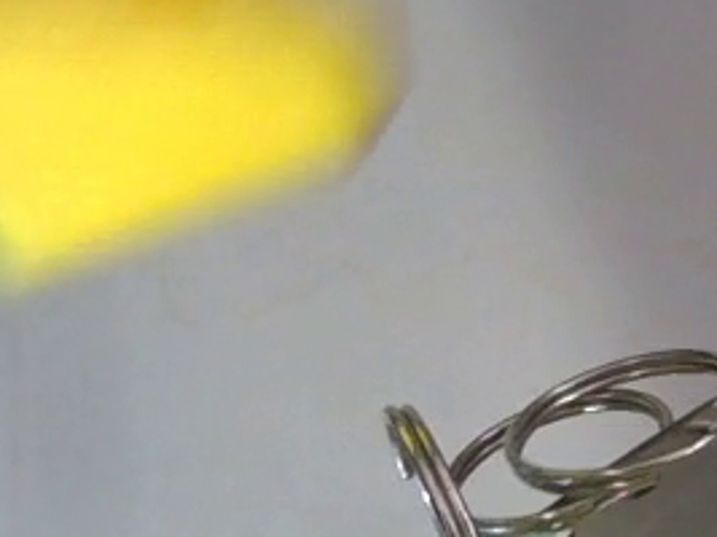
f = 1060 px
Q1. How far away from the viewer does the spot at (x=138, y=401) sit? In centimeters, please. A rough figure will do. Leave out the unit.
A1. 34

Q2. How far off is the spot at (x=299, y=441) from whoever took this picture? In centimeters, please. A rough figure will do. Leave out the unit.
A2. 32

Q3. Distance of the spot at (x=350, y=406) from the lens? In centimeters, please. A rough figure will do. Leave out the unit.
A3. 33

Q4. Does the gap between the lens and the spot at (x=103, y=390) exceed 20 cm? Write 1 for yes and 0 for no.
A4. 1

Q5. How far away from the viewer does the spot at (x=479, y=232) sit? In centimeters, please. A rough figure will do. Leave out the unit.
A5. 36

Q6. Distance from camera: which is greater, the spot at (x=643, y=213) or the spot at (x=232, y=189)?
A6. spot at (x=643, y=213)

